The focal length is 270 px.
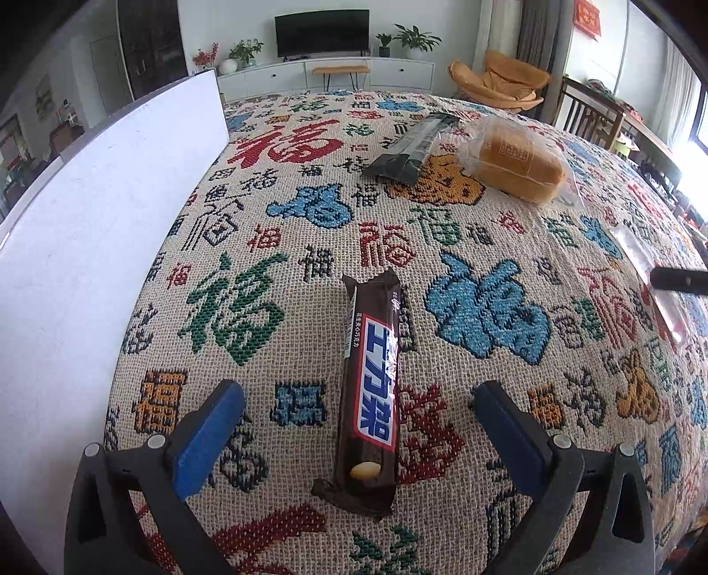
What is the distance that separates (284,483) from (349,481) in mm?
31

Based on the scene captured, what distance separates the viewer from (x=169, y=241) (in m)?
0.164

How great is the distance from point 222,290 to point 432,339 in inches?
4.48

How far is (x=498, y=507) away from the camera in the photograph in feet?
0.260

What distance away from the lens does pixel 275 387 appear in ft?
0.361

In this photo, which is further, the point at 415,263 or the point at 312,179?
the point at 312,179

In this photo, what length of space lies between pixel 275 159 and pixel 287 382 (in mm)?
209

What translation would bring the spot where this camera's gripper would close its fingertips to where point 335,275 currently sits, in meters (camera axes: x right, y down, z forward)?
(-0.012, -0.050, 0.014)

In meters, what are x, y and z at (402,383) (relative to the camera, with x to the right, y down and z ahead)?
(0.019, 0.034, 0.113)

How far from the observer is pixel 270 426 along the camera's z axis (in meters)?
0.101

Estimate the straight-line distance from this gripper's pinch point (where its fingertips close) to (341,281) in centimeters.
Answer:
4.9

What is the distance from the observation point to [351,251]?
15.5 centimetres

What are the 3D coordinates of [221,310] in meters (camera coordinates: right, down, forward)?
(-0.072, 0.003, 0.132)

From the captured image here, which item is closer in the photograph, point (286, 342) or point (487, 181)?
point (286, 342)

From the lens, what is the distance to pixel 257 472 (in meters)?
0.090

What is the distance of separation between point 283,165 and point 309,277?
0.138 m

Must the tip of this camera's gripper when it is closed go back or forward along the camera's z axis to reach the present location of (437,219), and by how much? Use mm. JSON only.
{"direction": "forward", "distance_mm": 43}

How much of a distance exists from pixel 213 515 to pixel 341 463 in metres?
0.065

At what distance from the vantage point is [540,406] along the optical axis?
10.3 cm

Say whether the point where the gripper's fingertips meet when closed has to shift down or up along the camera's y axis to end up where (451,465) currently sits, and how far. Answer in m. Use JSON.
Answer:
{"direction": "down", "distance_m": 0.031}

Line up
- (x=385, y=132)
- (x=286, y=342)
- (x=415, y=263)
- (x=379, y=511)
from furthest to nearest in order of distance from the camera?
(x=385, y=132) > (x=415, y=263) > (x=286, y=342) > (x=379, y=511)

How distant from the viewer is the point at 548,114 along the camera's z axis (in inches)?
56.89

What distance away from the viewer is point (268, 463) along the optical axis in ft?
0.303

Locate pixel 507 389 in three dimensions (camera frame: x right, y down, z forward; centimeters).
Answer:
(7.0, 4.0, 11.0)

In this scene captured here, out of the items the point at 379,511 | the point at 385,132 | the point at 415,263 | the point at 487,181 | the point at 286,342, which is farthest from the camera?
the point at 385,132

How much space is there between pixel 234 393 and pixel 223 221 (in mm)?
131

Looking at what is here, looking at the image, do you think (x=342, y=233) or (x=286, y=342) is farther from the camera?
(x=342, y=233)
